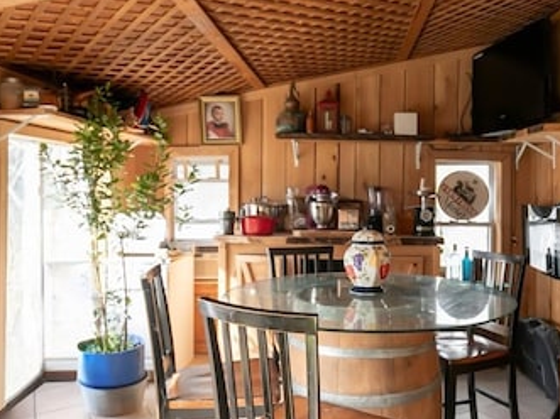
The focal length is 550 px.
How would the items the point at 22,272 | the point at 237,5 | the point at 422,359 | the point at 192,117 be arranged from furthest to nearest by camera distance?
the point at 192,117, the point at 22,272, the point at 237,5, the point at 422,359

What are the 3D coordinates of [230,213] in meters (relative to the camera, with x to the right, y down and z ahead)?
(-0.37, 0.02, 4.40)

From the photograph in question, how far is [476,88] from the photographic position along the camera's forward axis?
4177mm

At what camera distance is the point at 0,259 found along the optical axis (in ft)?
11.1

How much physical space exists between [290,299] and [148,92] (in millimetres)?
2487

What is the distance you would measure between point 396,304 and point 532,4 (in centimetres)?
239

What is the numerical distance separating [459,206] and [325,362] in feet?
9.08

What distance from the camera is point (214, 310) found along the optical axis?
164cm

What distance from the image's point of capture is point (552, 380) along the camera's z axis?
340 cm

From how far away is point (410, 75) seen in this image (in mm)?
4403

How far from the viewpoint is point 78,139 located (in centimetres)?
345

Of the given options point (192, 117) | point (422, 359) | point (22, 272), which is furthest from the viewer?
point (192, 117)

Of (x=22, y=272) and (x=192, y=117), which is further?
(x=192, y=117)

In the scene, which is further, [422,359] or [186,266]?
[186,266]

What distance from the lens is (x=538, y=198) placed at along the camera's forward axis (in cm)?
408

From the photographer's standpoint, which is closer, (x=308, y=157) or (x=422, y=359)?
(x=422, y=359)

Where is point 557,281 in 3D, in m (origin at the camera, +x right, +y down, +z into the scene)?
(1.92, 0.50, 3.67)

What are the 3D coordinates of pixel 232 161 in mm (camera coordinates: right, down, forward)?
(-375, -406, 4572)

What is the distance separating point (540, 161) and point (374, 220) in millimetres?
1365

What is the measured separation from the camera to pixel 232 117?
451 centimetres

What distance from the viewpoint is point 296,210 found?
4417 millimetres

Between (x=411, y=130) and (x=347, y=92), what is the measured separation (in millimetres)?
628

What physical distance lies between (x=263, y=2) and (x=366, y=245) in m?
1.39
